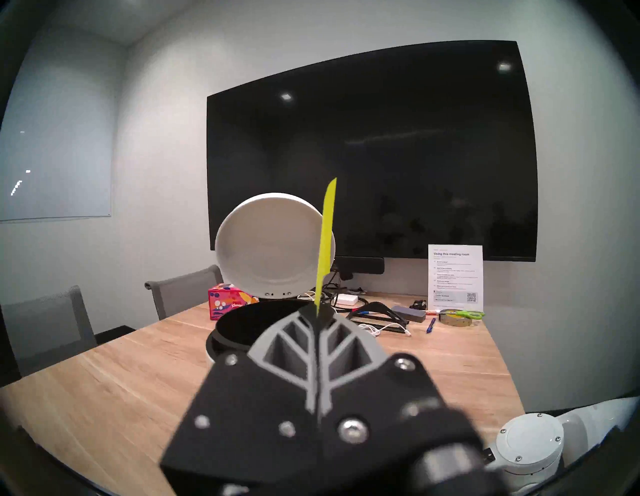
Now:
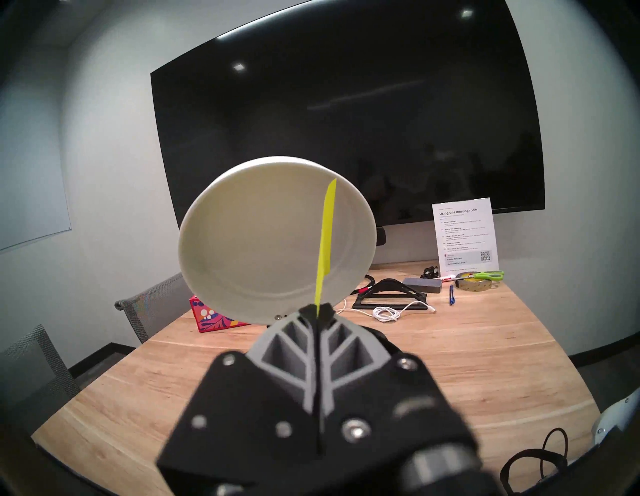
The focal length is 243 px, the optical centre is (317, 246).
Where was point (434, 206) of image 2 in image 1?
[430, 246]
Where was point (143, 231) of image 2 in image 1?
[177, 228]
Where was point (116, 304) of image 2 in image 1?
[146, 284]
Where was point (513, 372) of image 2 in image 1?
[458, 391]
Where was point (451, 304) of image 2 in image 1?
[427, 332]
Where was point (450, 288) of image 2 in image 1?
[432, 320]
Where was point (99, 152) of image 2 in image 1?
[150, 152]
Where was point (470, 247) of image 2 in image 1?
[458, 287]
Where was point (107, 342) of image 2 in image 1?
[120, 324]
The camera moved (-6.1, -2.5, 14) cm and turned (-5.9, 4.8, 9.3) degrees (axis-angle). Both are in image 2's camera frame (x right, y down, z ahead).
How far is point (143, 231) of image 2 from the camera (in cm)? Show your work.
In image 1: (177, 228)
Lens distortion: too large to triangulate
Estimated depth ≈ 150.7 cm
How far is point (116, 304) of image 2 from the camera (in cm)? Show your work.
In image 1: (146, 284)
Lens distortion: too large to triangulate
Estimated depth ≈ 73.4 cm
